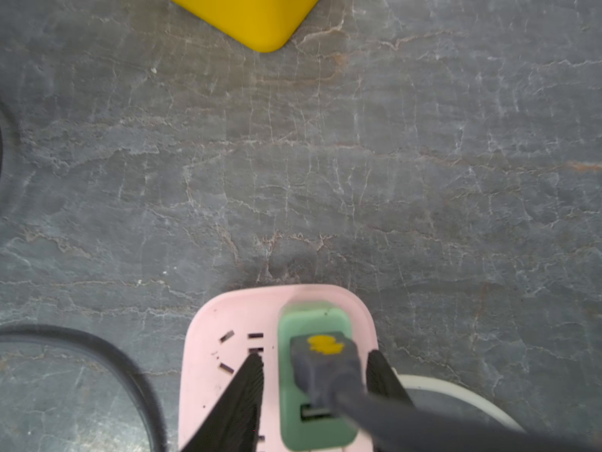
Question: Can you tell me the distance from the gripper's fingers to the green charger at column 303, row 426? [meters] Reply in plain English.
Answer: The distance from the fingertips to the green charger at column 303, row 426 is 0.016 m.

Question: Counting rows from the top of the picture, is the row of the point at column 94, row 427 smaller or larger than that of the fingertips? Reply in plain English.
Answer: The row number is larger for the point at column 94, row 427.

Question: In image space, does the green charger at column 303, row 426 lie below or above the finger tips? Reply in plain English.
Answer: The green charger at column 303, row 426 appears below the finger tips in the camera image.

